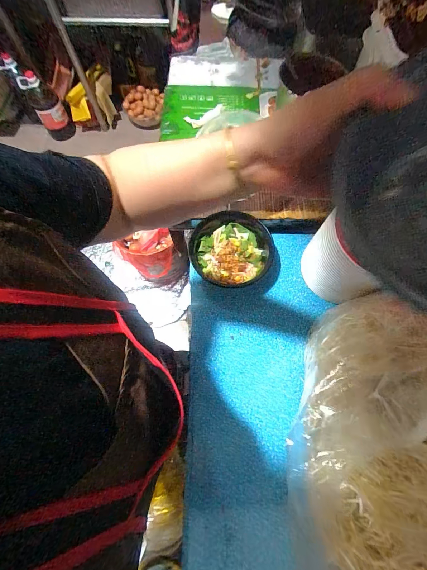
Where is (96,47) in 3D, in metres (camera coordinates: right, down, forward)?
(-0.581, -1.182, 1.331)

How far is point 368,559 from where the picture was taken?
11.33 inches

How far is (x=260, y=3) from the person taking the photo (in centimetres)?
75.1

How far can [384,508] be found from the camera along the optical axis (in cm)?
25.5

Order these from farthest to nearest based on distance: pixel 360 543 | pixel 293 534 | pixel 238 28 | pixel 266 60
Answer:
pixel 238 28, pixel 266 60, pixel 293 534, pixel 360 543

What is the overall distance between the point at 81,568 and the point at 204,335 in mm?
337

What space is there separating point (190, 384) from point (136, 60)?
158.8 cm

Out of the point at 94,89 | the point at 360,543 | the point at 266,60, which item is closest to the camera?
the point at 360,543

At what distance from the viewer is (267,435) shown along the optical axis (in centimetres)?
45.8

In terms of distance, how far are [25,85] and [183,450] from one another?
1567 millimetres

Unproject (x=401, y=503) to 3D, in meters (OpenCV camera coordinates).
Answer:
(0.175, 0.204, 0.249)

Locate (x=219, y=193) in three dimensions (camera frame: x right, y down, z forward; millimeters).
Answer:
(5, -81, 234)

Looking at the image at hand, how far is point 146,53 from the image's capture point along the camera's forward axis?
124.6 cm

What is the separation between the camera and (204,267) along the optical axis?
0.540 metres

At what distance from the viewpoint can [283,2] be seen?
0.715 meters

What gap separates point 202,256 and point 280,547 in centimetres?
49.4

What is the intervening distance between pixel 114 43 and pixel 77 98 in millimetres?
310

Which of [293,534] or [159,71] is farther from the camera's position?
[159,71]

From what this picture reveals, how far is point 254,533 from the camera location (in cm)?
41.4

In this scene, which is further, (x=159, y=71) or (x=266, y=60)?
(x=159, y=71)

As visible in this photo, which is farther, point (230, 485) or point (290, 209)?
point (290, 209)

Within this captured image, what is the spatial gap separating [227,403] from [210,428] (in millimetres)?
50

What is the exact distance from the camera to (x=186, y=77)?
0.711m
